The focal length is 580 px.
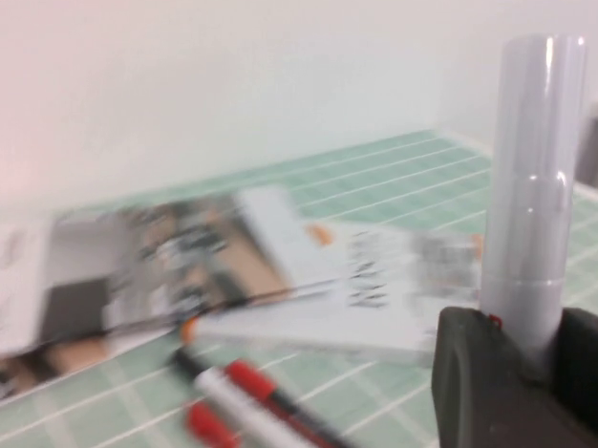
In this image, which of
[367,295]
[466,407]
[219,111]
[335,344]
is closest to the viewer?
[466,407]

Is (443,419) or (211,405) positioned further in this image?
(211,405)

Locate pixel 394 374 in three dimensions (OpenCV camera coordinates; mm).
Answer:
(71, 113, 434)

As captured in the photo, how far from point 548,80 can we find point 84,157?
22.35 inches

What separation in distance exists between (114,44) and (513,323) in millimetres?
544

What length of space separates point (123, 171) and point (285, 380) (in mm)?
333

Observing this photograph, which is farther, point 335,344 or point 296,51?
point 296,51

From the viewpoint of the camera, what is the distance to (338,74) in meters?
0.762

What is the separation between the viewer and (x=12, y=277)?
0.485 m

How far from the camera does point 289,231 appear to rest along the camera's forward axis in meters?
0.574

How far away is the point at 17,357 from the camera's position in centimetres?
41.3

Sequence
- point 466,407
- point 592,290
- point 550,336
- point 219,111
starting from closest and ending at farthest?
point 466,407
point 550,336
point 592,290
point 219,111

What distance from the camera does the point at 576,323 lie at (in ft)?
0.357

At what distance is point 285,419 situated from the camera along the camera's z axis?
37.8 cm

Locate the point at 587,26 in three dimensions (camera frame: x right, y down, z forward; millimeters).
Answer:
(507, -347, 1031)

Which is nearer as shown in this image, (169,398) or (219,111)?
(169,398)

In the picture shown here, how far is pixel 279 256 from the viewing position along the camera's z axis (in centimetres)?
53.0

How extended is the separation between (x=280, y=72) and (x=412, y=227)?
0.247 meters

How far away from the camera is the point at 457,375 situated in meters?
0.096

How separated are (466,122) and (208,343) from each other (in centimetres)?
68.2

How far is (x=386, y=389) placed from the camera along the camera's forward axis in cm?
42.1

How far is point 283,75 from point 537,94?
62.5 centimetres

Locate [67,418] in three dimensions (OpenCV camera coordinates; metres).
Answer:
(-0.150, 0.127, 0.376)
